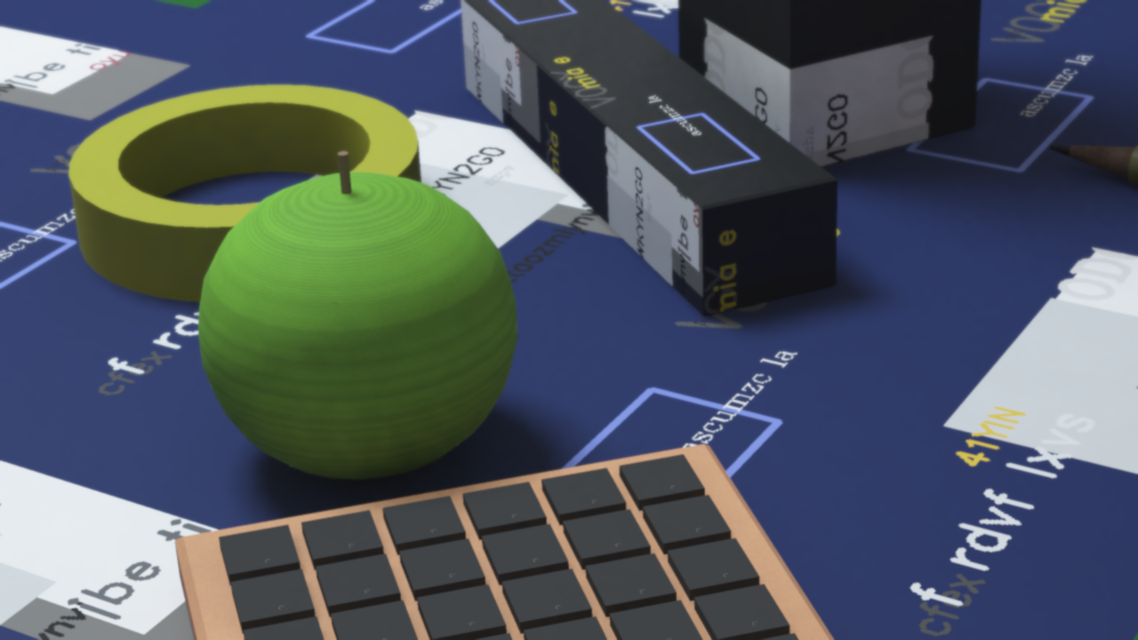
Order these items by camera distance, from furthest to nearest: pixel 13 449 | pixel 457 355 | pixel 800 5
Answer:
pixel 800 5 → pixel 13 449 → pixel 457 355

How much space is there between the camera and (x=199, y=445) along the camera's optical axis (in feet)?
1.968

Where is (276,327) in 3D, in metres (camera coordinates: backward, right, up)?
(-0.542, -0.068, -0.002)

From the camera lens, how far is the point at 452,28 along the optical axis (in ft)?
2.813

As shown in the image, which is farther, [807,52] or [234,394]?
[807,52]

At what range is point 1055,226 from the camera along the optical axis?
693mm

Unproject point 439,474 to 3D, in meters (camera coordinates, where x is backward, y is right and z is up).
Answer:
(-0.583, -0.032, -0.039)

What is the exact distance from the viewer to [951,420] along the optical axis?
596 mm

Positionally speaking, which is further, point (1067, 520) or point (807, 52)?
point (807, 52)

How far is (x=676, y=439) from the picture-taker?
59.4 cm

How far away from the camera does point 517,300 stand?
0.664m

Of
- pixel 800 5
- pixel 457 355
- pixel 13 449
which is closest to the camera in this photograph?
pixel 457 355

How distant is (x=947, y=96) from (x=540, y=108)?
13.1cm

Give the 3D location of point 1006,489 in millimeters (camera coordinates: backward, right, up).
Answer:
(-567, 106, -41)

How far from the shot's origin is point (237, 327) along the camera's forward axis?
548mm

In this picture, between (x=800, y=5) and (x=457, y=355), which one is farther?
(x=800, y=5)

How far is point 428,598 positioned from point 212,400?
0.449 ft

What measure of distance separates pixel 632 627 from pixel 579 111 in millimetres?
248

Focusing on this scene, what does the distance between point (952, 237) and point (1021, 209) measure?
0.096ft

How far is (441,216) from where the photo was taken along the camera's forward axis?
560mm

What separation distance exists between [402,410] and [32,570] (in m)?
0.096

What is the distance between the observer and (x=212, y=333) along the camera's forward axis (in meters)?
0.557

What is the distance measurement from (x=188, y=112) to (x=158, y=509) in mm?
196
